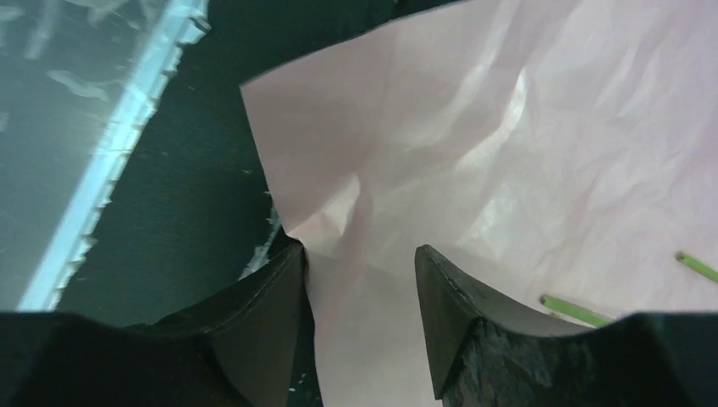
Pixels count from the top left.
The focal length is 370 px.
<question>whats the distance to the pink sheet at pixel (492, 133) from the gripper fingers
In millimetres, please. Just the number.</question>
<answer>81</answer>
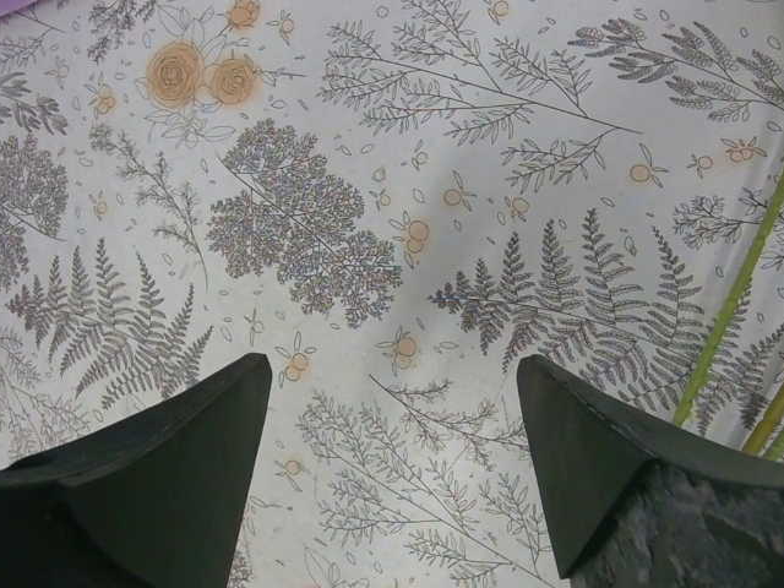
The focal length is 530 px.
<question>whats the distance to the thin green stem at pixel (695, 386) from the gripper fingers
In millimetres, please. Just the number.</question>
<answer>162</answer>
